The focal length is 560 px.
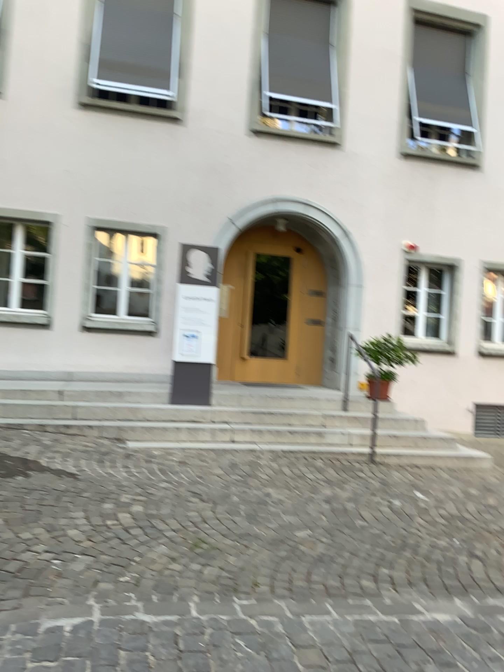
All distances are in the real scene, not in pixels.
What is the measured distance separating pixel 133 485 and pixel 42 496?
0.75m

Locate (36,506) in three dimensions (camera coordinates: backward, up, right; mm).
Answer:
(-3852, -1226, -1475)

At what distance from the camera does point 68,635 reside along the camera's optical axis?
239 centimetres

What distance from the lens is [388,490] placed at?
16.1 feet

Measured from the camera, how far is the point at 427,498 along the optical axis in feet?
15.8

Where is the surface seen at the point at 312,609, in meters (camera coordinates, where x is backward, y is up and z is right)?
(-2.81, -1.41, 0.31)

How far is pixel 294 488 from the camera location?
4828mm

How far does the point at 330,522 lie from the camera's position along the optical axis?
4.10 m

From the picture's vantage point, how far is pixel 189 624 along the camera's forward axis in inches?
101

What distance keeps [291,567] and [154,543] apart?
858 mm

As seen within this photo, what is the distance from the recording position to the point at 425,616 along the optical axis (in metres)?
2.82

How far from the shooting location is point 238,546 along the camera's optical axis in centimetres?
356

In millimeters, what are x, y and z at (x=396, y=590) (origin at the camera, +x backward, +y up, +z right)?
(-3113, -1458, 810)

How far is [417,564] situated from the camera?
3496 millimetres
